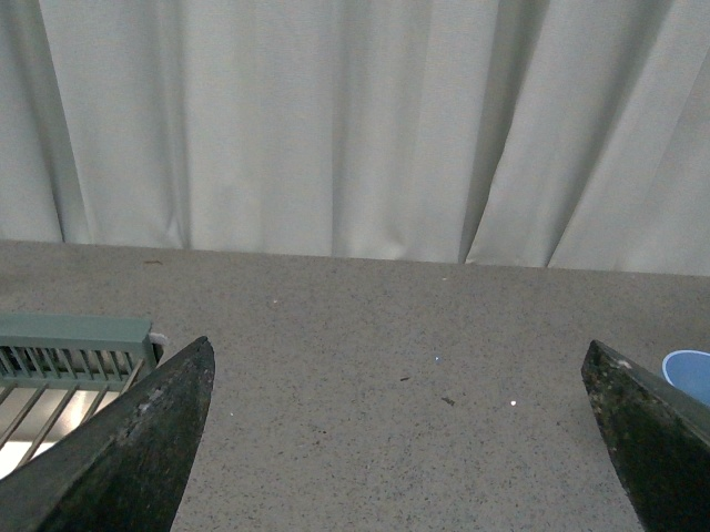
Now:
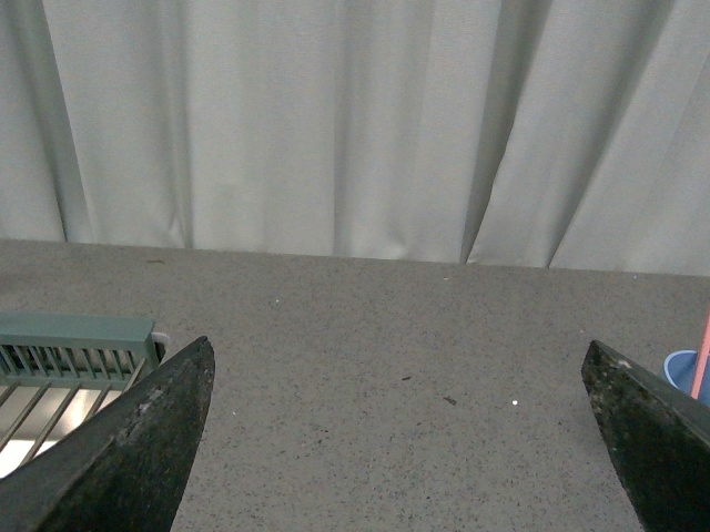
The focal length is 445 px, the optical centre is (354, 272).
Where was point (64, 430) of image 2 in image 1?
[62, 431]
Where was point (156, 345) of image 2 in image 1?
[154, 346]
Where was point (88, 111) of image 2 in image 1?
[85, 111]
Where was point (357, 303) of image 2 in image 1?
[356, 303]
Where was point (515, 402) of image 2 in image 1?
[513, 403]
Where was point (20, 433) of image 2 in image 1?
[18, 434]
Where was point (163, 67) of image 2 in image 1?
[160, 67]
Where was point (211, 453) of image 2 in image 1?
[209, 455]
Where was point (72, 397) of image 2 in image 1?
[70, 398]
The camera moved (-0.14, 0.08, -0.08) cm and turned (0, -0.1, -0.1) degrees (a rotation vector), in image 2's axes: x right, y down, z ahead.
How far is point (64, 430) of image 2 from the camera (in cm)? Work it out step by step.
Match in image 1: (62, 431)
Lens distortion: small
With the camera's turn undone = (62, 431) rotated by (0, 0.1, 0.1) degrees = (63, 430)
Shift in x = 63 - 64 = -1 px, too small to triangulate
Depth ≈ 41.2 cm
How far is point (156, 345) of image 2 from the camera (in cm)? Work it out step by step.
Match in image 1: (154, 346)
Lens distortion: small
With the camera's turn undone = (154, 346) rotated by (0, 0.1, 0.1) degrees = (155, 346)
Shift in x = 155 - 156 = -1 px, too small to triangulate
Depth ≈ 48.9 cm
